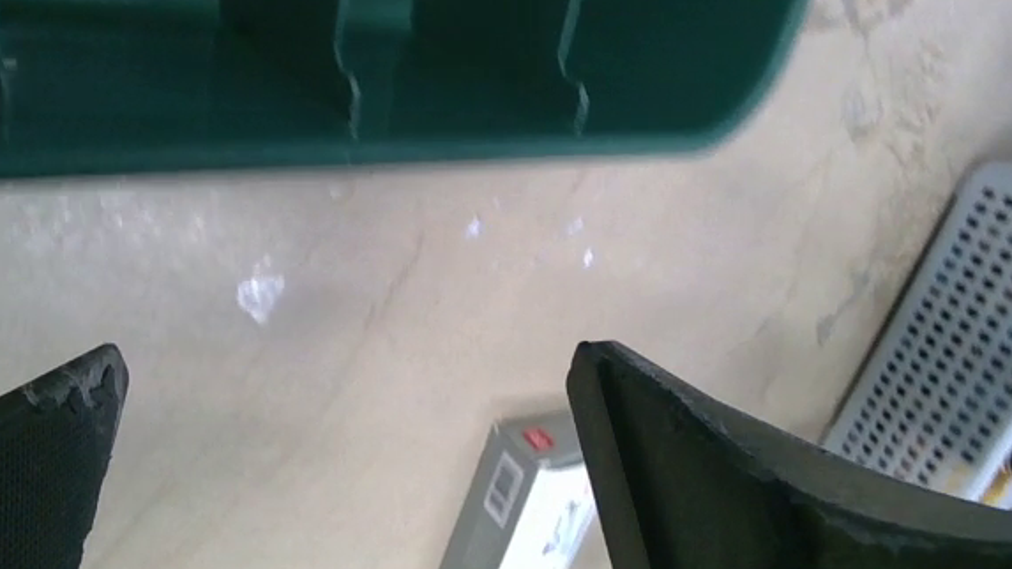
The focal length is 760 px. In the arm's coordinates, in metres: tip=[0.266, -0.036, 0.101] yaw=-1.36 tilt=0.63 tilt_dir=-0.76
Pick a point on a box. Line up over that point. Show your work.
Box: pixel (528, 506)
Spot straight below the gripper: (205, 187)
Error right in the picture ~ 0.115 m
Error up in the picture ~ -0.169 m
Picture right, in the arm's axes = (cos(yaw), sin(yaw)) = (cos(-1.36), sin(-1.36)) = (0.209, -0.978)
Picture up, in the arm's axes = (-sin(yaw), cos(yaw)) = (0.978, 0.209)
Move = error right * picture right + error up * picture up = 0.115 * (0.209, -0.978) + (-0.169) * (0.978, 0.209) = (-0.141, -0.148) m
New position = tip + move = (0.266, -0.036) + (-0.141, -0.148) = (0.125, -0.184) m
Distance to move = sqrt((-0.141)**2 + (-0.148)**2) = 0.204 m
Lined up already (within 0.02 m)? 0.204 >= 0.02, so no
